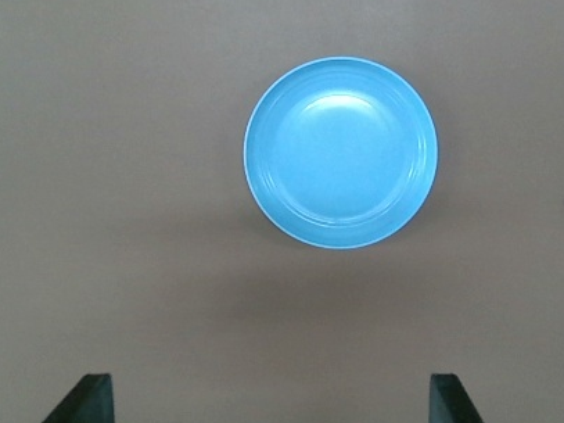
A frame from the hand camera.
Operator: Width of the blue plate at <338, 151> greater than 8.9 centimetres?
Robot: Yes
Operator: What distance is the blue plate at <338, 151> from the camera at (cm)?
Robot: Around 56.4 centimetres.
